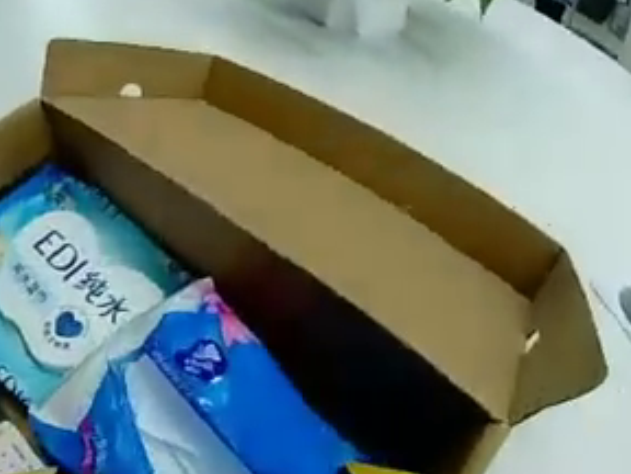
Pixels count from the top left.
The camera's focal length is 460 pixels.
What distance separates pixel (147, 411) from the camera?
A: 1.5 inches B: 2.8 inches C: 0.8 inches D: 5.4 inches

D: 5.4 inches

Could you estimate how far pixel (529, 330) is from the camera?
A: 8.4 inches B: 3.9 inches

A: 8.4 inches

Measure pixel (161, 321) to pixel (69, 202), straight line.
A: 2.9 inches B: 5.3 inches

B: 5.3 inches

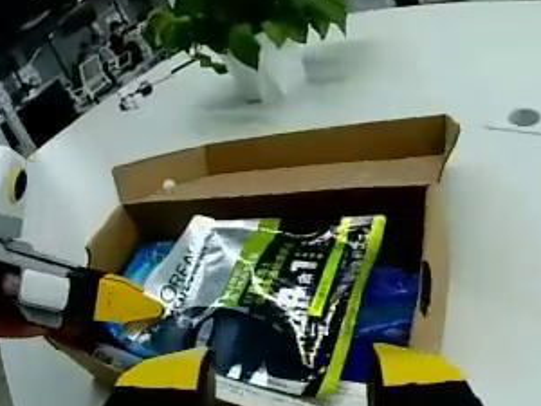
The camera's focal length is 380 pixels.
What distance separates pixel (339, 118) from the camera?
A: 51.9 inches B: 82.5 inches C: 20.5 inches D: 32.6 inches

C: 20.5 inches

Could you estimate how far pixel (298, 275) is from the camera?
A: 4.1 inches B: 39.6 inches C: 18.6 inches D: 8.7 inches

D: 8.7 inches

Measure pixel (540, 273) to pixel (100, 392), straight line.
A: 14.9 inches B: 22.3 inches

A: 14.9 inches

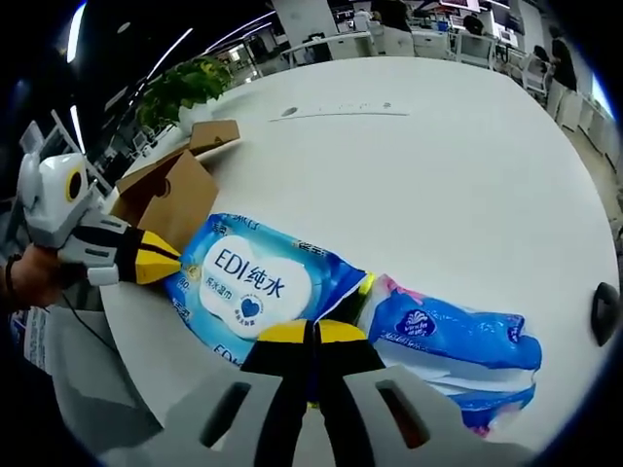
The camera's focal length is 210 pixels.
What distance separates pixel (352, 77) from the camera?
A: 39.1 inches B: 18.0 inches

B: 18.0 inches

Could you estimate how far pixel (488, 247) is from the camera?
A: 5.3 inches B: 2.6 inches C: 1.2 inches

A: 5.3 inches

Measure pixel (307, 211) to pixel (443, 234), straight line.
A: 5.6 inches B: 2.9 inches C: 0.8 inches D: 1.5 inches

A: 5.6 inches

